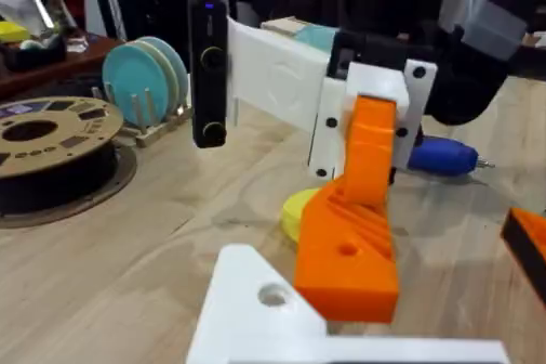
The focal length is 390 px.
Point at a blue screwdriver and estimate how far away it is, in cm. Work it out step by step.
Location: (445, 157)
Edge pixels: (449, 176), (456, 140)
Size in the image = √((456 - 449)² + (176 - 140)²) = 37 px
Physical size ≈ 4.6 cm
Depth = focal length × physical size / size in the image = 390 × 4.6 / 37 = 48.5 cm
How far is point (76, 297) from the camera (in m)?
0.35
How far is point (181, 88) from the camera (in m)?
0.59
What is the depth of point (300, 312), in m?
0.13
